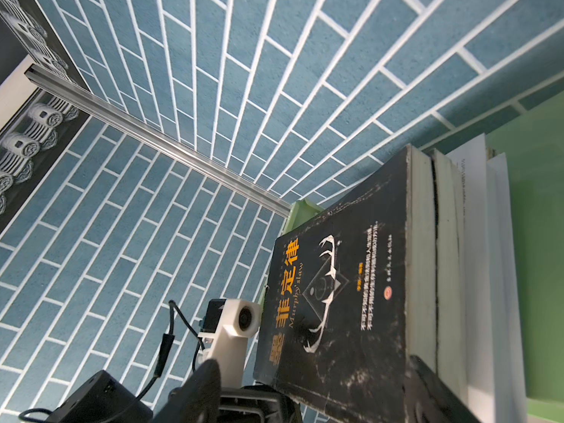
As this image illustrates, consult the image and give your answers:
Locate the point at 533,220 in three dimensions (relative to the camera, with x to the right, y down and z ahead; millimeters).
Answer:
(167, 5, 153)

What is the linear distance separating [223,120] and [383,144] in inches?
11.91

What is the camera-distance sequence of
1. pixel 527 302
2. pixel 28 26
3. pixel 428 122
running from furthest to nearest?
pixel 28 26 → pixel 428 122 → pixel 527 302

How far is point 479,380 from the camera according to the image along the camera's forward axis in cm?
11.1

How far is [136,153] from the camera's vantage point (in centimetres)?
68.7

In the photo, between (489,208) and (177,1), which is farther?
(177,1)

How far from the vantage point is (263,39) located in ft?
1.04

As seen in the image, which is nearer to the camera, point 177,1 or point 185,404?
point 185,404

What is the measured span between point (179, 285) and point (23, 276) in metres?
0.29

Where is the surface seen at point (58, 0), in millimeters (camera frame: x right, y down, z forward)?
(-317, -283, 419)

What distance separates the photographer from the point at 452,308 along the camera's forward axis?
12.2 cm

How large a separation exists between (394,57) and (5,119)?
0.79m

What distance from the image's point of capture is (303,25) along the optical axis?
28.0cm

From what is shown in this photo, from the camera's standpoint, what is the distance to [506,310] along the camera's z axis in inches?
5.11

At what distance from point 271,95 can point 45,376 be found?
0.68 metres

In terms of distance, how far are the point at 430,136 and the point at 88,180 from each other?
0.72 m

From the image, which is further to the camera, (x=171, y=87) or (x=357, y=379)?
(x=171, y=87)

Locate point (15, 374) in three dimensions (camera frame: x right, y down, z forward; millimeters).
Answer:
(-515, 297, 540)

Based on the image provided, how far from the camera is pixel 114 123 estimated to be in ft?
2.17

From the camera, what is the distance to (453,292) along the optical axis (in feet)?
0.42

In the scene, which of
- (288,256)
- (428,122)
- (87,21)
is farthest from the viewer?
(87,21)

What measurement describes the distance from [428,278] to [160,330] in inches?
25.81

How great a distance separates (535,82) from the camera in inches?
8.76
